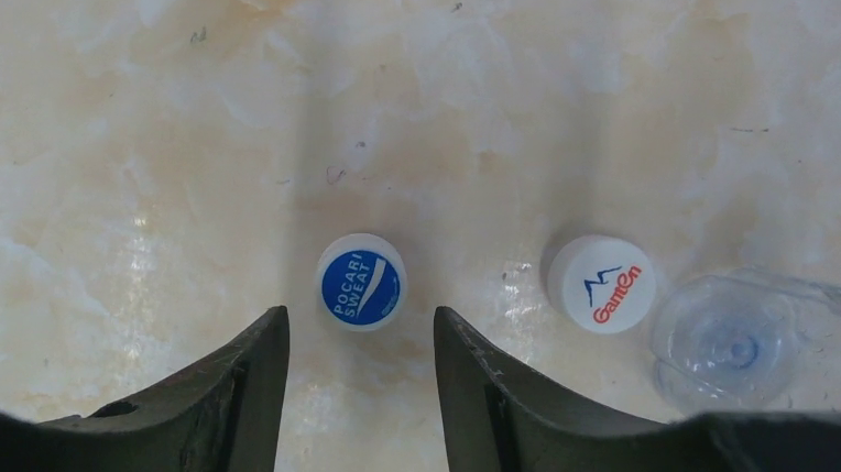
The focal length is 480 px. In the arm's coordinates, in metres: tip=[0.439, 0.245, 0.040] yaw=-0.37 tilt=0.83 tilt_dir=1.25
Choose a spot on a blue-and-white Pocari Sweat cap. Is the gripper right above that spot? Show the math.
Blue-and-white Pocari Sweat cap: at (361, 282)
Going straight down, the gripper lands at: (362, 312)
Gap right in the image ≈ 0.000 m
Gap up in the image ≈ 0.010 m
Image right, in the arm's axes = (cos(yaw), sin(yaw)) = (cos(-0.37), sin(-0.37)) = (0.932, -0.362)
Image up, in the arm's axes = (-sin(yaw), cos(yaw)) = (0.362, 0.932)
Move = gap right × image right + gap up × image up = 0.000 × (0.932, -0.362) + 0.010 × (0.362, 0.932) = (0.004, 0.009) m
New position = tip + move = (0.439, 0.245) + (0.004, 0.009) = (0.443, 0.254) m
Length of the move = √(0.004² + 0.009²) = 0.010 m
Lined up (within 0.02 m)? 0.010 < 0.02, so yes
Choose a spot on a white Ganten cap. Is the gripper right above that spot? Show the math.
White Ganten cap: at (602, 284)
Going straight down, the gripper lands at: (362, 312)
Gap right in the image ≈ 0.077 m
Gap up in the image ≈ 0.009 m
Image right, in the arm's axes = (cos(yaw), sin(yaw)) = (cos(-0.37), sin(-0.37)) = (0.932, -0.362)
Image up, in the arm's axes = (-sin(yaw), cos(yaw)) = (0.362, 0.932)
Move = gap right × image right + gap up × image up = 0.077 × (0.932, -0.362) + 0.009 × (0.362, 0.932) = (0.075, -0.019) m
New position = tip + move = (0.439, 0.245) + (0.075, -0.019) = (0.514, 0.226) m
Length of the move = √(0.075² + (-0.019)²) = 0.077 m
Lined up (within 0.02 m)? 0.077 ≥ 0.02, so no
